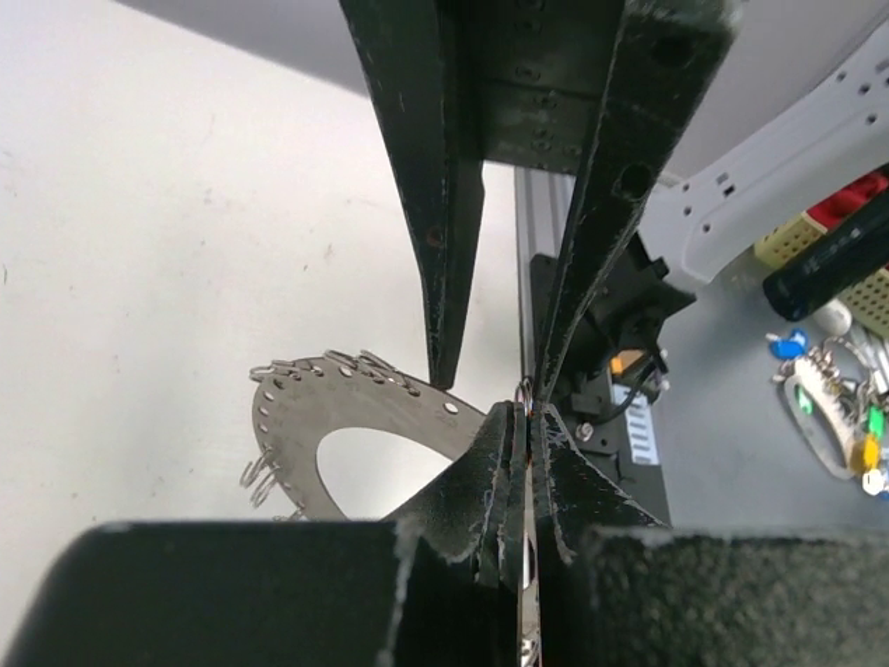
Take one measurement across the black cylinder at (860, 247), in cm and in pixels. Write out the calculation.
True size: about 6.3 cm
Opposite edges: (842, 223), (876, 269)
Size in the image = sqrt((876 - 842)^2 + (269 - 223)^2) = 57 px
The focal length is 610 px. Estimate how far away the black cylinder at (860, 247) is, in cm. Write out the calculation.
Distance = focal length * true size / size in the image = 610 * 6.3 / 57 = 67.4 cm
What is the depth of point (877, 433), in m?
0.703
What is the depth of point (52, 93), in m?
0.430
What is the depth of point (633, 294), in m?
0.442
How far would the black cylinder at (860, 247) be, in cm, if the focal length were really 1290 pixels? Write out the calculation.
Distance = focal length * true size / size in the image = 1290 * 6.3 / 57 = 142.6 cm
